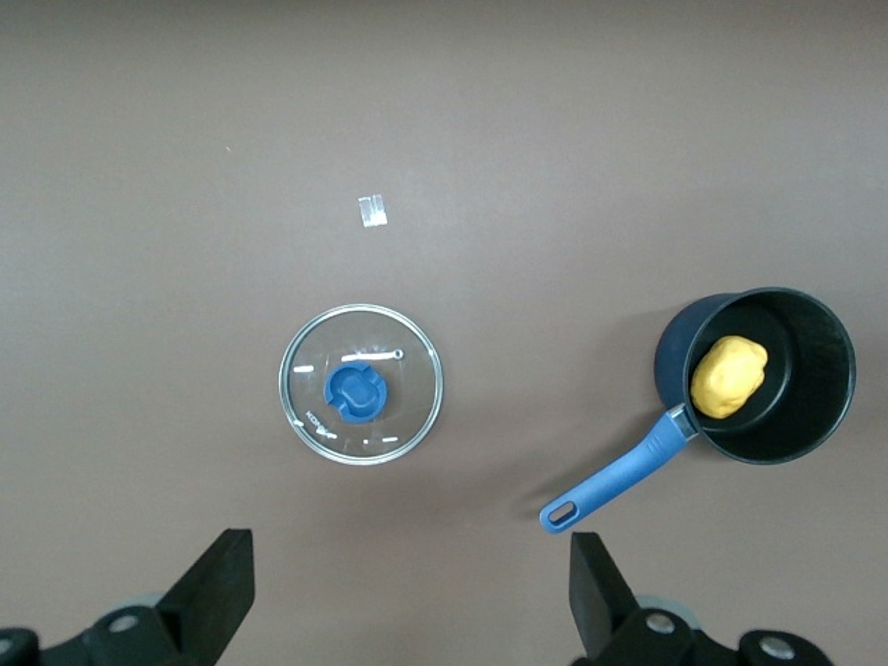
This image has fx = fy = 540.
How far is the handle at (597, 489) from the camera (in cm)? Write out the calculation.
True size ~ 17.1 cm
Opposite edges: (547, 529), (688, 420)
Size in the image = sqrt((688 - 547)**2 + (529 - 420)**2) = 178 px
Depth = focal length * true size / size in the image = 540 * 17.1 / 178 = 51.9 cm
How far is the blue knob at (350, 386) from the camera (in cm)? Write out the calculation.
True size ~ 5.9 cm
Opposite edges: (334, 370), (377, 413)
Size in the image = sqrt((377 - 334)**2 + (413 - 370)**2) = 61 px
Depth = focal length * true size / size in the image = 540 * 5.9 / 61 = 52.2 cm
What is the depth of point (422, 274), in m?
0.57
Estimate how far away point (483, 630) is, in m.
0.60
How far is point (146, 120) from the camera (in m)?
0.54
